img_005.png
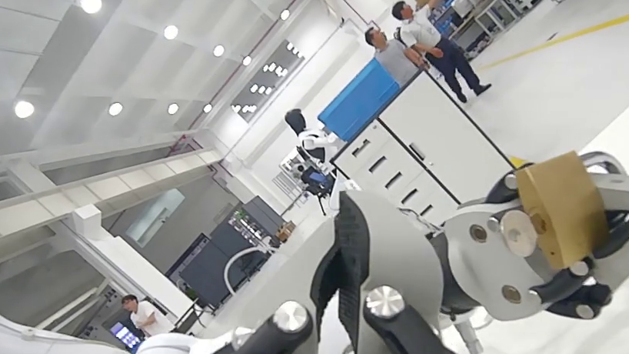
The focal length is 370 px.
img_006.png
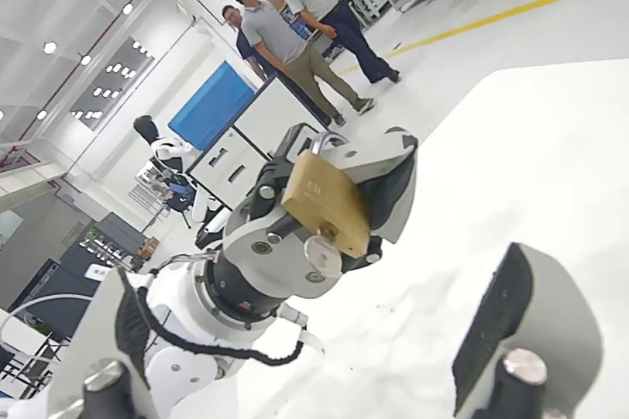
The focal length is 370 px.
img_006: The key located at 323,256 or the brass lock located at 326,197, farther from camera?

the key

